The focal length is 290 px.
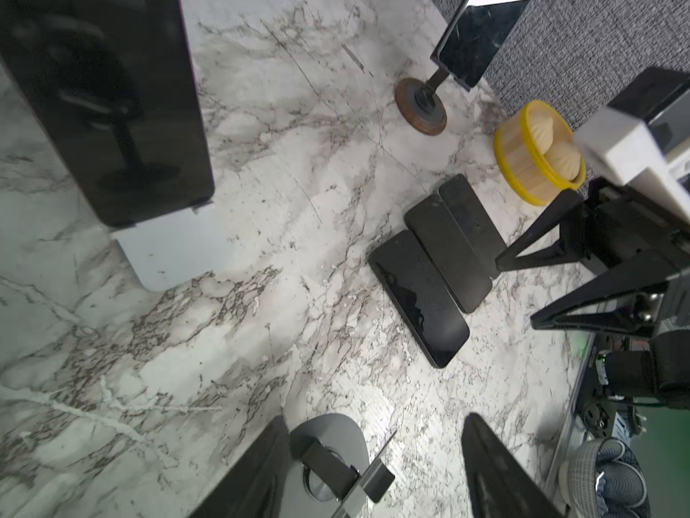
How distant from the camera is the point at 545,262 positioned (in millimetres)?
243

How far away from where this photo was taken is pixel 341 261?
310 mm

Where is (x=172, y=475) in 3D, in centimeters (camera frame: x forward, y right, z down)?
(21.0, -11.7, 13.9)

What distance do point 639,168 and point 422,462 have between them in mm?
282

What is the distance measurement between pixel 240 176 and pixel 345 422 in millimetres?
239

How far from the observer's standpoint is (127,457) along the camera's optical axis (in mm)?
205

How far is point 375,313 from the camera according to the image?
30.7cm

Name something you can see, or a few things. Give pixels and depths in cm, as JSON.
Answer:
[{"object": "pale stand", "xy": [163, 251], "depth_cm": 24.3}]

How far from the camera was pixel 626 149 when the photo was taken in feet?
0.440

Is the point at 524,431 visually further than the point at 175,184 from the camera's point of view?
Yes

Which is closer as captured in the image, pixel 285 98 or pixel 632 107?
pixel 632 107

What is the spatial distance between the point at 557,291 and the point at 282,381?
455 mm

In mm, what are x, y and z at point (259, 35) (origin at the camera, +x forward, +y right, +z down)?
(359, -98, -245)

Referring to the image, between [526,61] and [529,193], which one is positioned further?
[526,61]

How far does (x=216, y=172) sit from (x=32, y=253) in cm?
13.4

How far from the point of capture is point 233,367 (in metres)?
0.243

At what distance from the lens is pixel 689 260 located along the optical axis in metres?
0.146

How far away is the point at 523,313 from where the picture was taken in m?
0.398
